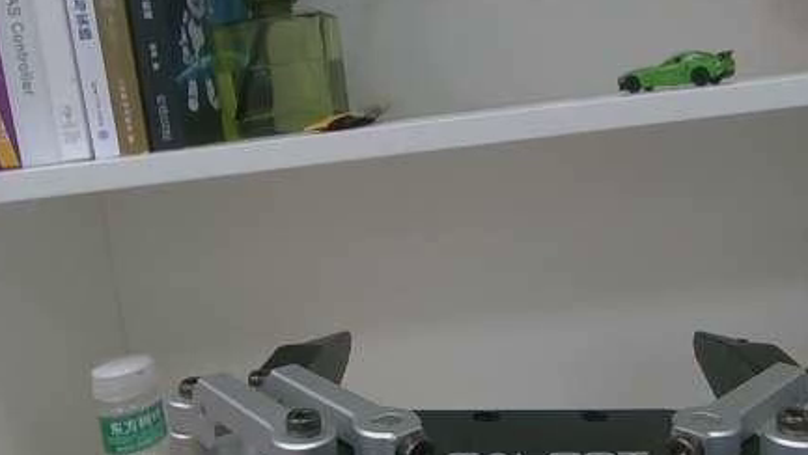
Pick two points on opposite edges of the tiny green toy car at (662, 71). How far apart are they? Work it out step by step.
Real size ≈ 7.9 cm
Edge pixels: (621, 76), (734, 65)
Size in the image = √((734 - 621)² + (76 - 65)²) = 114 px
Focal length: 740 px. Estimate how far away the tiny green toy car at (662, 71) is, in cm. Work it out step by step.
Distance = focal length · real size / size in the image = 740 · 7.9 / 114 = 51.3 cm
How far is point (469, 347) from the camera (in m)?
0.712
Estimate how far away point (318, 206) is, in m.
0.692
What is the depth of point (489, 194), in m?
0.695
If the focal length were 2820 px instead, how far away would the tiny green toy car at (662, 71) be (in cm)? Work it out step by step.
Distance = focal length · real size / size in the image = 2820 · 7.9 / 114 = 195.4 cm
